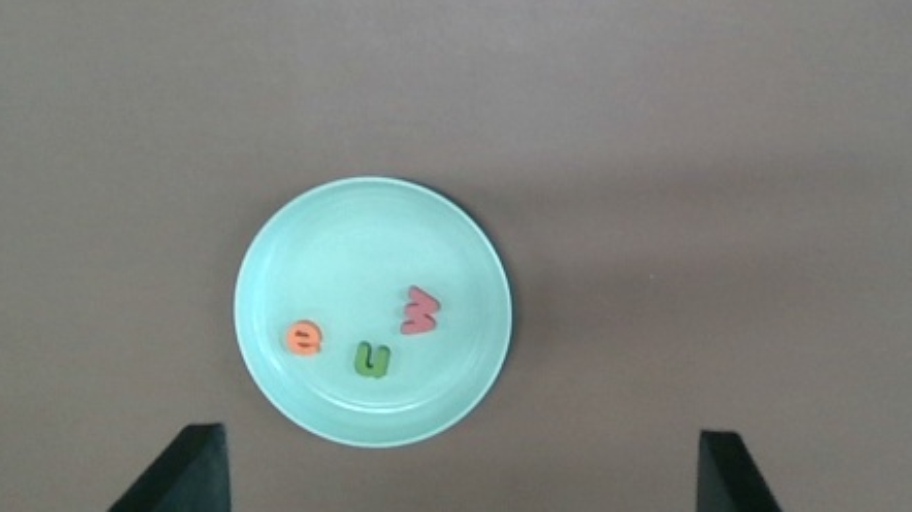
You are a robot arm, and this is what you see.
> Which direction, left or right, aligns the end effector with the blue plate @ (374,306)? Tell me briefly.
Easy: left.
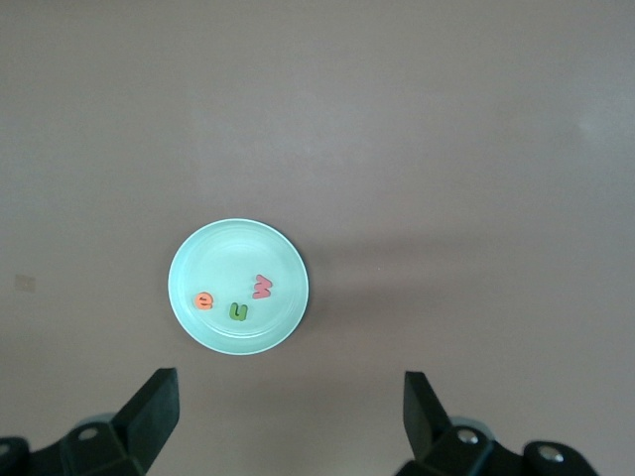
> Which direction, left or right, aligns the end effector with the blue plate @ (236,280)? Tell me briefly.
Easy: left.
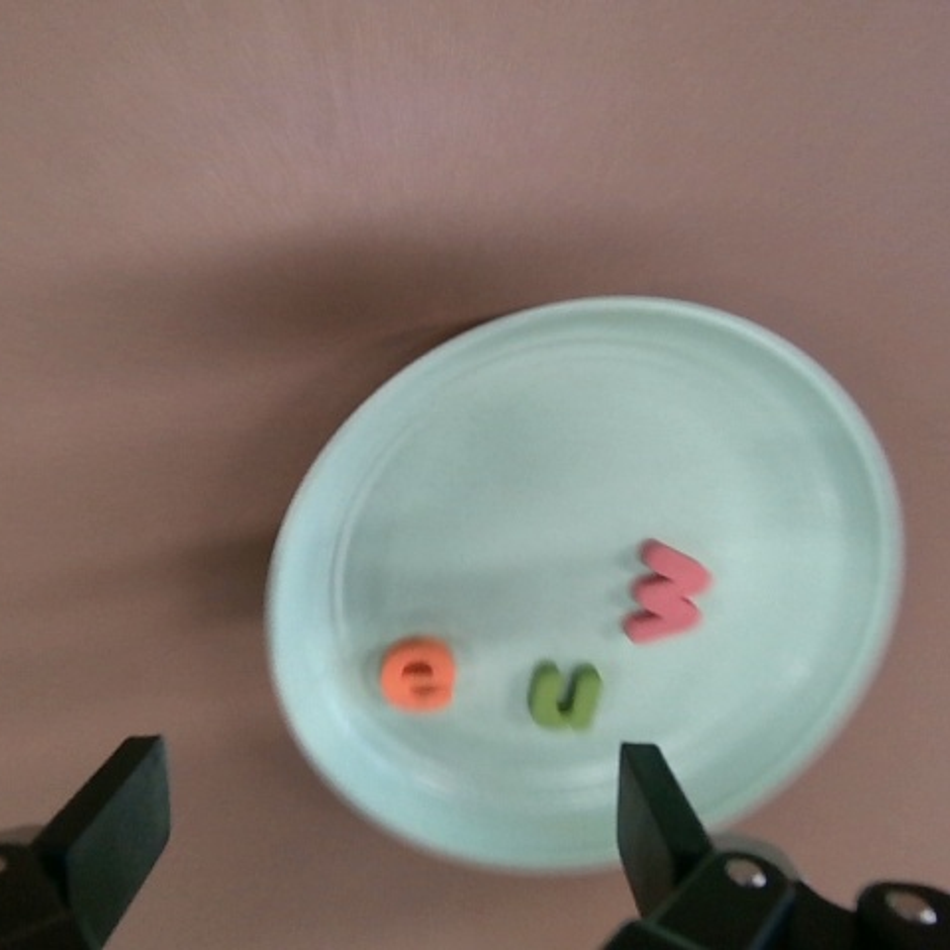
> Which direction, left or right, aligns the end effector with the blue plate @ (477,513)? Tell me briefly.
Easy: right.
